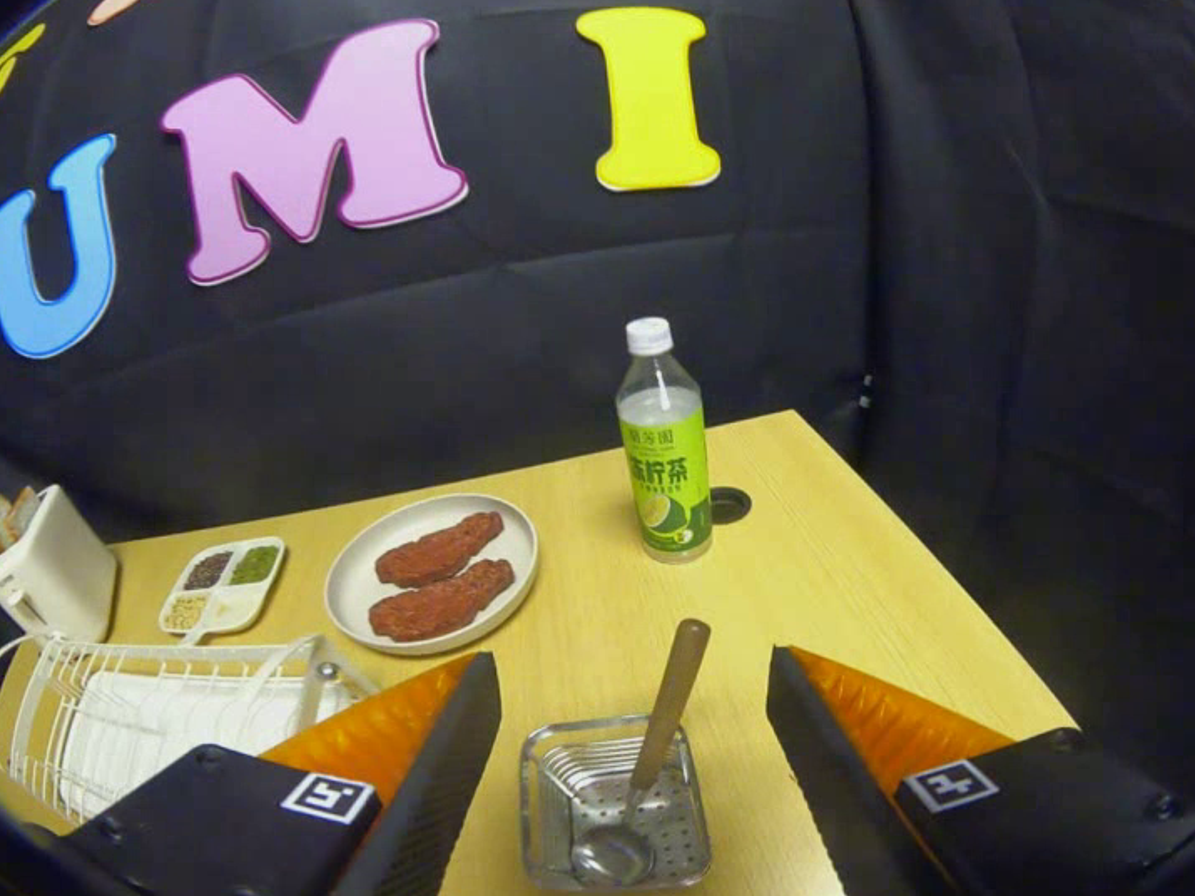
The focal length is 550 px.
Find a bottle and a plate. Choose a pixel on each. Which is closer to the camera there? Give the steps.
Bottle: pixel (664, 445), depth ≈ 36.3 cm
Plate: pixel (360, 589), depth ≈ 42.7 cm
Compare the depths: 36.3 < 42.7
Answer: bottle
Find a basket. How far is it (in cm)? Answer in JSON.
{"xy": [607, 804], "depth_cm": 22.1}
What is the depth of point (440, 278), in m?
0.57
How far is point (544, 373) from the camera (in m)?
0.66
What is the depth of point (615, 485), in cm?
52.8
